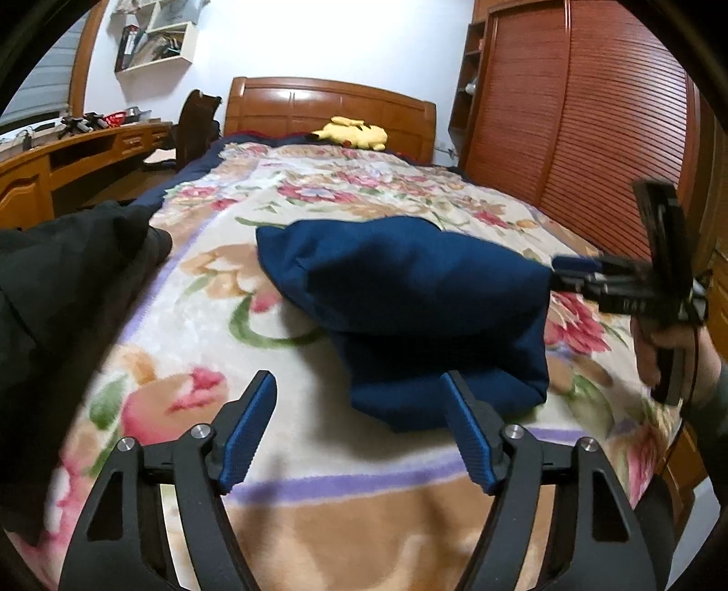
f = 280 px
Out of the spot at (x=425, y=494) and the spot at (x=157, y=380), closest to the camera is the spot at (x=425, y=494).
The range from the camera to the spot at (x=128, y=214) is 18 cm.
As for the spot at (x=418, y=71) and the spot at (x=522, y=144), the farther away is the spot at (x=418, y=71).
